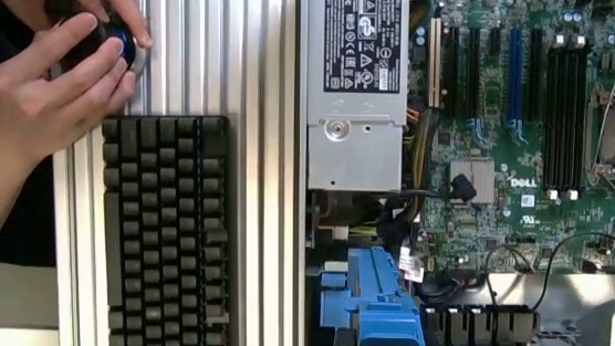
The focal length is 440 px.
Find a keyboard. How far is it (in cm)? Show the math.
Location: (165, 161)
Endpoints: (107, 278), (227, 278)
Span in the image = 227 − 107 = 120 px
Actual span ≈ 11.9 cm
Distance = focal length × actual span ÷ span in the image = 440 × 11.9 ÷ 120 = 43.6 cm
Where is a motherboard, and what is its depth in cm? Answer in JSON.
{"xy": [565, 83], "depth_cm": 43.2}
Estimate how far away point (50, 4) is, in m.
0.395
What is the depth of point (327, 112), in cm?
28.8
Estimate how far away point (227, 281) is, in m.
0.451
